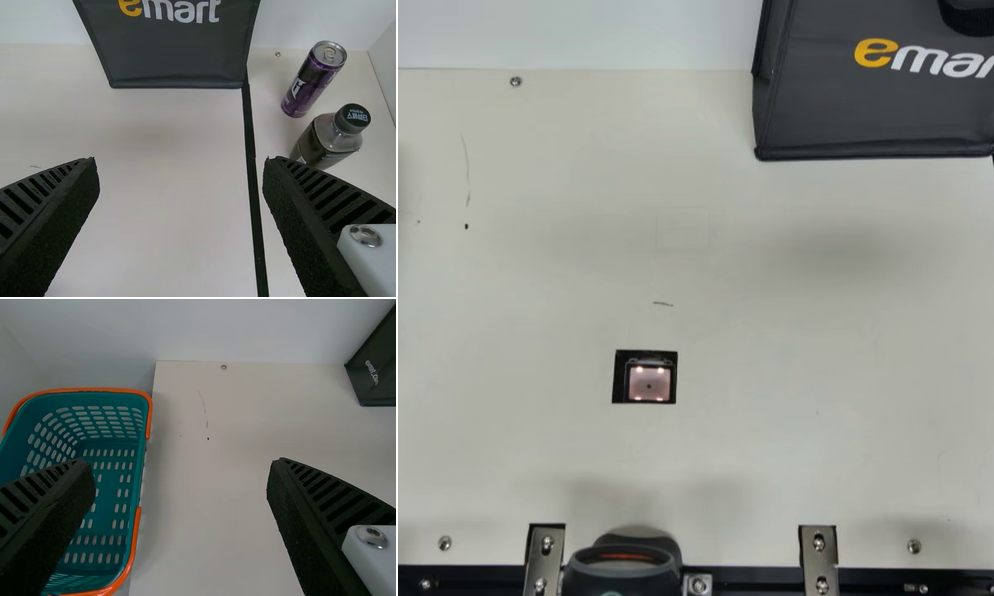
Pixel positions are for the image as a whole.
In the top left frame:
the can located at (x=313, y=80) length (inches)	6.1
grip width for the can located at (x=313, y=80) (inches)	2.2
